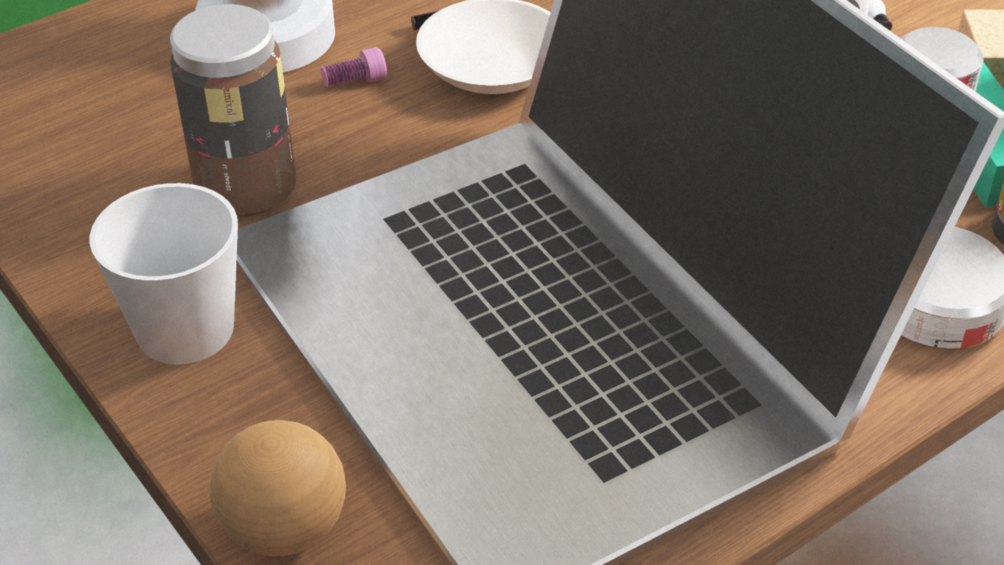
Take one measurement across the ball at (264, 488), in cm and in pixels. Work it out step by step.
Physical size ≈ 7.1 cm
Opposite edges: (209, 488), (345, 488)
Apparent size = 345 - 209 = 136 px
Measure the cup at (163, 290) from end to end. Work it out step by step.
Physical size ≈ 10.8 cm
Opposite edges: (163, 184), (163, 362)
Apparent size = 362 - 184 = 178 px
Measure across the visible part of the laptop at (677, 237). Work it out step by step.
Physical size ≈ 37.4 cm
Opposite edges: (373, 459), (927, 57)
Apparent size = √((927 - 373)² + (459 - 57)²) = 684 px
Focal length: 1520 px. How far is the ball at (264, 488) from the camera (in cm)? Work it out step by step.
Distance = focal length · physical size / apparent size = 1520 · 7.1 / 136 = 79.4 cm
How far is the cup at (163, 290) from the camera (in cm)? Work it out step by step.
Distance = focal length · physical size / apparent size = 1520 · 10.8 / 178 = 92.2 cm
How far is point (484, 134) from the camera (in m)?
1.098
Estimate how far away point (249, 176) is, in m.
1.005
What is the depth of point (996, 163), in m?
1.012
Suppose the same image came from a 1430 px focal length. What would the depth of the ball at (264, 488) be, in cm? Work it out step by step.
Distance = focal length · physical size / apparent size = 1430 · 7.1 / 136 = 74.7 cm
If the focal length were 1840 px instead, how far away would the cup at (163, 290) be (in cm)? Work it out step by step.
Distance = focal length · physical size / apparent size = 1840 · 10.8 / 178 = 111.6 cm
